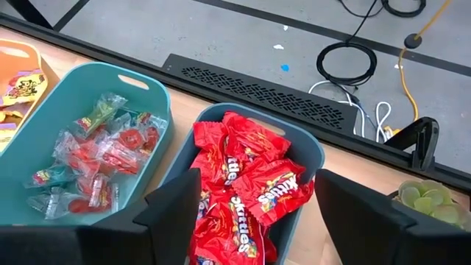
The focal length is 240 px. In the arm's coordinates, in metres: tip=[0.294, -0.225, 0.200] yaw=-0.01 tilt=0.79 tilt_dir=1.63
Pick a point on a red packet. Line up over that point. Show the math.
Red packet: at (270, 191)
Spot straight below the gripper: (257, 211)
Error right in the image ≈ 0.015 m
Error up in the image ≈ 0.019 m
Image right, in the arm's axes = (cos(yaw), sin(yaw)) = (cos(-0.01), sin(-0.01)) = (1.000, -0.010)
Image up, in the arm's axes = (-sin(yaw), cos(yaw)) = (0.010, 1.000)
Move = error right · image right + error up · image up = 0.015 · (1.000, -0.010) + 0.019 · (0.010, 1.000) = (0.015, 0.019) m
Goal = tip + move = (0.294, -0.225) + (0.015, 0.019) = (0.309, -0.206) m
Length of the move = √(0.015² + 0.019²) = 0.024 m
Lined up before moving (within 0.02 m)? 0.024 ≥ 0.02, so no
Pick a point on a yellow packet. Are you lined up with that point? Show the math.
Yellow packet: at (26, 85)
Spot straight below the gripper: (257, 211)
Error right in the image ≈ -0.335 m
Error up in the image ≈ 0.183 m
Image right, in the arm's axes = (cos(yaw), sin(yaw)) = (cos(-0.01), sin(-0.01)) = (1.000, -0.010)
Image up, in the arm's axes = (-sin(yaw), cos(yaw)) = (0.010, 1.000)
Move = error right · image right + error up · image up = -0.335 · (1.000, -0.010) + 0.183 · (0.010, 1.000) = (-0.333, 0.186) m
Goal = tip + move = (0.294, -0.225) + (-0.333, 0.186) = (-0.039, -0.039) m
Length of the move = √((-0.333)² + 0.186²) = 0.381 m
Lined up (within 0.02 m)? 0.381 ≥ 0.02, so no
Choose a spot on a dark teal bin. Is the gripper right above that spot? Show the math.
Dark teal bin: at (305, 153)
Spot straight below the gripper: (257, 211)
Error right in the image ≈ 0.054 m
Error up in the image ≈ 0.061 m
Image right, in the arm's axes = (cos(yaw), sin(yaw)) = (cos(-0.01), sin(-0.01)) = (1.000, -0.010)
Image up, in the arm's axes = (-sin(yaw), cos(yaw)) = (0.010, 1.000)
Move = error right · image right + error up · image up = 0.054 · (1.000, -0.010) + 0.061 · (0.010, 1.000) = (0.055, 0.060) m
Goal = tip + move = (0.294, -0.225) + (0.055, 0.060) = (0.349, -0.165) m
Length of the move = √(0.055² + 0.060²) = 0.081 m
Lined up (within 0.02 m)? 0.081 ≥ 0.02, so no
